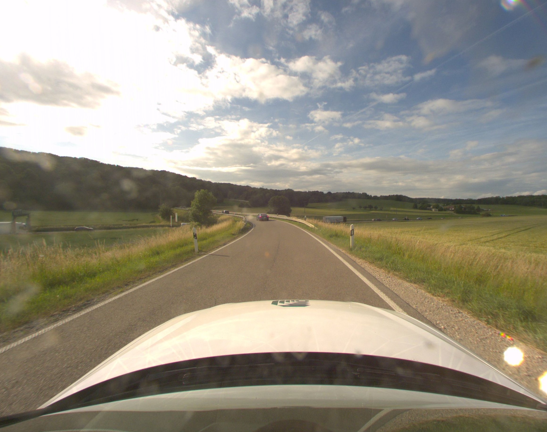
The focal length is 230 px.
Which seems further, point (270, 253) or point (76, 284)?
point (270, 253)

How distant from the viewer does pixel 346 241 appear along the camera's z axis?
10435mm

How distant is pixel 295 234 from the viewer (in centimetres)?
1659

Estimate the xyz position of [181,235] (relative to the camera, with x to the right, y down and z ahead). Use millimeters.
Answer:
(-5055, 1075, 13094)

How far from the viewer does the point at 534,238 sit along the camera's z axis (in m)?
25.7

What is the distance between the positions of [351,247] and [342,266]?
2725 mm

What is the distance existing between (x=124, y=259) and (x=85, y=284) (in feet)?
9.45

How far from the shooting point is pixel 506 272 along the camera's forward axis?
15.2 ft

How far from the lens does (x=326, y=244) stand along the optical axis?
10.7 m

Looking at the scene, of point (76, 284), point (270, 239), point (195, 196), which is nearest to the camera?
point (76, 284)

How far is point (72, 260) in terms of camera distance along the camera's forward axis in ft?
21.3

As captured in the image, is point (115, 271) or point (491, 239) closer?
point (115, 271)

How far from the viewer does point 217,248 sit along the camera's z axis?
36.8ft

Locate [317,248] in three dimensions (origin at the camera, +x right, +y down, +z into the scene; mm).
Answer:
(1905, 1373, 9700)

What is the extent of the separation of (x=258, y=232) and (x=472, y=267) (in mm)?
15907

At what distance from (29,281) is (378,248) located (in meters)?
9.93

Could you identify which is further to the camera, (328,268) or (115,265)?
(115,265)

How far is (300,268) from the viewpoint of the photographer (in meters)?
6.27

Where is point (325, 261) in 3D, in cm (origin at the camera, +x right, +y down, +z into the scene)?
(163, 138, 701)

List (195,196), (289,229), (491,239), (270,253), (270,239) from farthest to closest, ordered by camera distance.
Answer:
1. (195,196)
2. (491,239)
3. (289,229)
4. (270,239)
5. (270,253)

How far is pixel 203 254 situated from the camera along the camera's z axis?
31.4 feet

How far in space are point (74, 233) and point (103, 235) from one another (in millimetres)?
12460

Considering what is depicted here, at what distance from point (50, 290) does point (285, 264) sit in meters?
5.19
